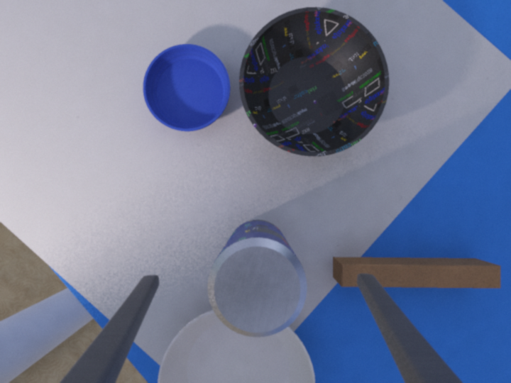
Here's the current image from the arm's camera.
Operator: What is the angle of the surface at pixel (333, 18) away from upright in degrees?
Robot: Roughly 14°
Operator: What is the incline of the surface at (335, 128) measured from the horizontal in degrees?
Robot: Roughly 49°
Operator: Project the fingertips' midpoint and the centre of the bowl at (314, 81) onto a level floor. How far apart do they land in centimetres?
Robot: Roughly 13.2 cm
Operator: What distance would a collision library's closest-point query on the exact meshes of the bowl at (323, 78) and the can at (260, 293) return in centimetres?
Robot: Roughly 6.0 cm
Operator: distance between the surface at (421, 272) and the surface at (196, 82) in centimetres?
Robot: Roughly 25.3 cm
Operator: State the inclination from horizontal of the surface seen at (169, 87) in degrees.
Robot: Roughly 0°
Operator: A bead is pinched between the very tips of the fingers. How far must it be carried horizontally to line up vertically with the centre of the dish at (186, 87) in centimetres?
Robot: Roughly 14.2 cm
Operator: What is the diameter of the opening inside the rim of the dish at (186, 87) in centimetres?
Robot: Roughly 7.2 cm
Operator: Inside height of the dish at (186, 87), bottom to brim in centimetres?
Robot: Roughly 1.4 cm
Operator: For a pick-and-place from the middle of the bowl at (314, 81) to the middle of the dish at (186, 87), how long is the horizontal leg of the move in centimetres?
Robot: Roughly 10.6 cm
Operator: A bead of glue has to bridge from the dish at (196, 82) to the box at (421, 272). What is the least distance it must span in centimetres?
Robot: Roughly 16.1 cm
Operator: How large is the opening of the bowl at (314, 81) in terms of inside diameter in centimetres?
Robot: Roughly 11.2 cm
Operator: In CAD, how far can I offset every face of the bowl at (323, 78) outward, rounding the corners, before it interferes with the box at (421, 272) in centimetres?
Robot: Roughly 9.0 cm
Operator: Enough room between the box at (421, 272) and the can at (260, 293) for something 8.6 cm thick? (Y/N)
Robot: N
